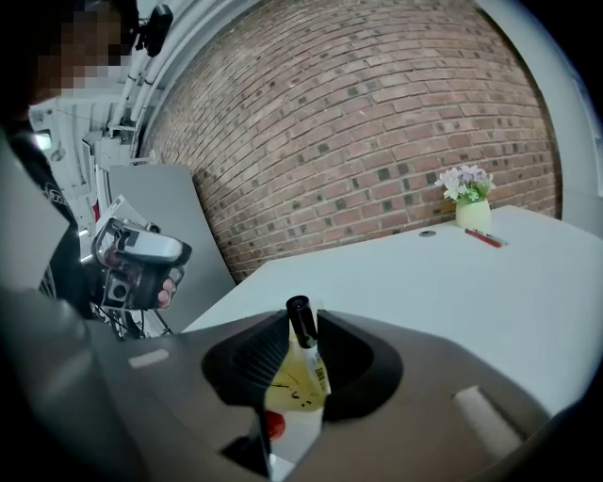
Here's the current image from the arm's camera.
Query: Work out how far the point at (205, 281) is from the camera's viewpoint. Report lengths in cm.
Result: 68.5
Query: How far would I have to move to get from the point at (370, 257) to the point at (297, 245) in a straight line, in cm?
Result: 35.0
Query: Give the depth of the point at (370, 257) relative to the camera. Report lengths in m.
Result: 0.405
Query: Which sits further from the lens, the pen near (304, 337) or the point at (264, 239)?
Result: point at (264, 239)
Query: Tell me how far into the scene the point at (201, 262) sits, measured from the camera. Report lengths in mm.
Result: 688
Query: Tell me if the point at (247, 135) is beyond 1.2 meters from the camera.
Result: nope
